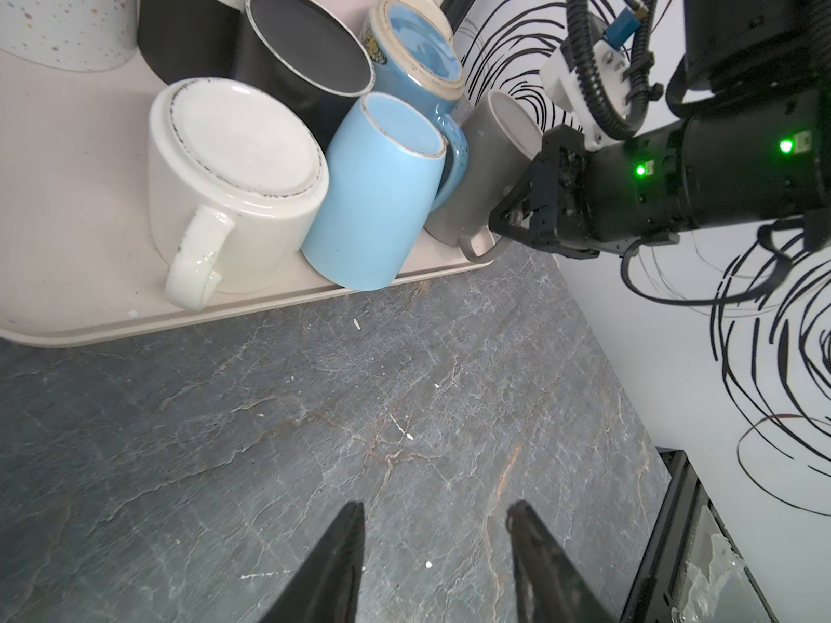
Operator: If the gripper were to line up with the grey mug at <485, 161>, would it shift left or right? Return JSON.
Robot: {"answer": "right"}
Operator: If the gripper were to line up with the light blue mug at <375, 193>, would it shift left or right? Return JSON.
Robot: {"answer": "left"}
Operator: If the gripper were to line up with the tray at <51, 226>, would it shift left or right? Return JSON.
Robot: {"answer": "left"}
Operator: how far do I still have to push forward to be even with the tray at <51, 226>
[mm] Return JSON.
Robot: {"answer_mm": 124}
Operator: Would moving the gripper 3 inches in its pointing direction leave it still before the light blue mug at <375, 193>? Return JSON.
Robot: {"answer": true}
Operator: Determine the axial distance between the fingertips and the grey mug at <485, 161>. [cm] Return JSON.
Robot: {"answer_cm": 25.1}
